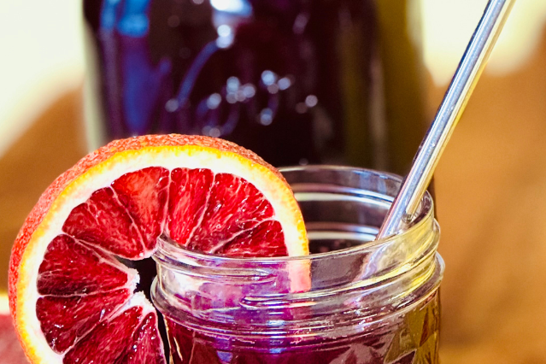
the glass jar rim at pixel column 308, row 276 real-world length (m) = 0.067
camera-to-blood orange wedge at pixel column 117, row 268 distance (m) = 0.425
